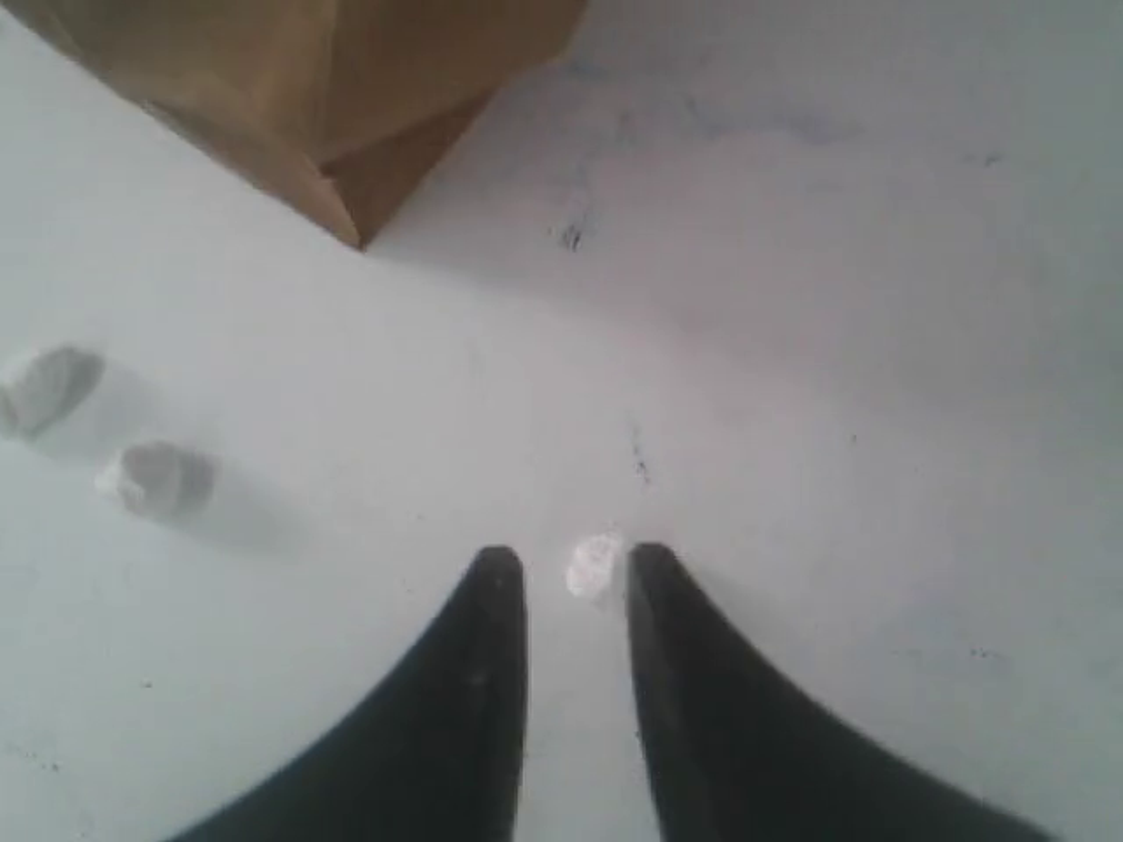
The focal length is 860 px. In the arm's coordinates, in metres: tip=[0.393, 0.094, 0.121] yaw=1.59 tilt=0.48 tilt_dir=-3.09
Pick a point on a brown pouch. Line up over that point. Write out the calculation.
Brown pouch: at (334, 100)
Spot straight below the gripper: (562, 559)
Offset right in the image ~ -0.051 m
Offset up in the image ~ 0.100 m
Image right, in the arm's axes = (cos(yaw), sin(yaw)) = (cos(1.59), sin(1.59)) = (-0.019, 1.000)
Image up, in the arm's axes = (-sin(yaw), cos(yaw)) = (-1.000, -0.019)
Move = offset right * image right + offset up * image up = -0.051 * (-0.019, 1.000) + 0.100 * (-1.000, -0.019) = (-0.099, -0.053) m
New position = tip + move = (0.393, 0.094) + (-0.099, -0.053) = (0.294, 0.041) m
Distance to move = sqrt((-0.099)**2 + (-0.053)**2) = 0.112 m
Lined up before moving (within 0.02 m)? 0.112 >= 0.02, so no
